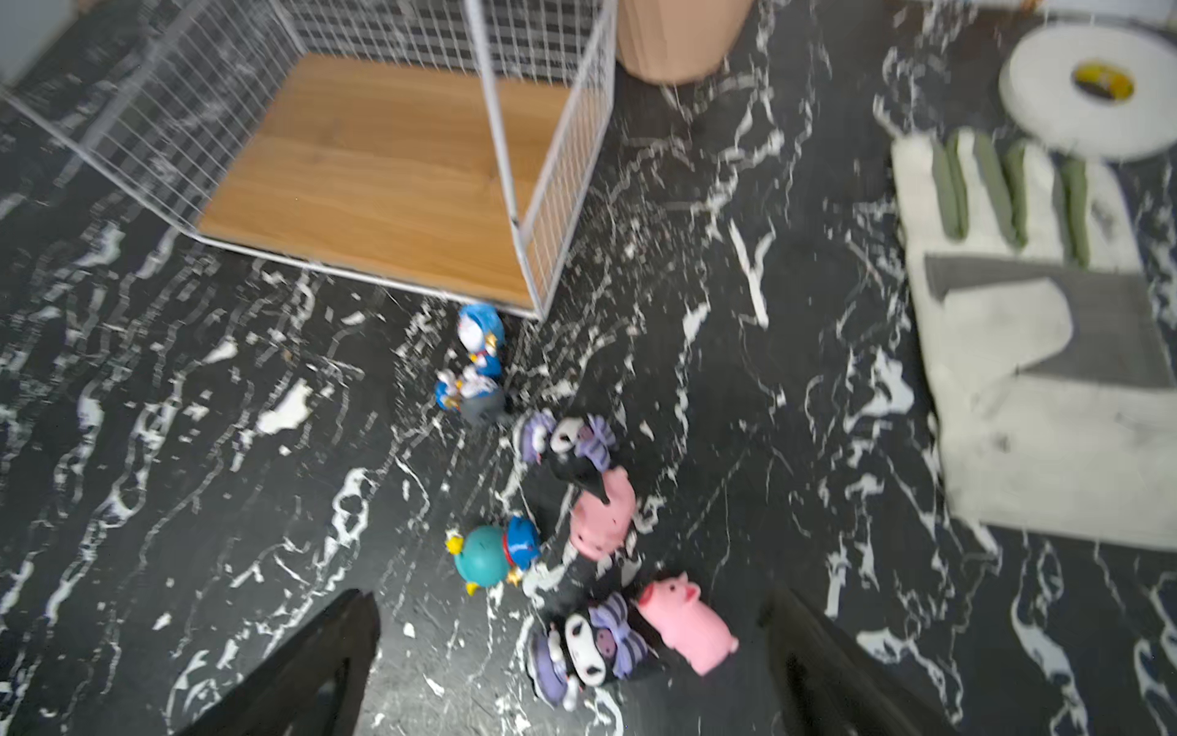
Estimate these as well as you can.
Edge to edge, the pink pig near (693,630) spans 0.027 m.
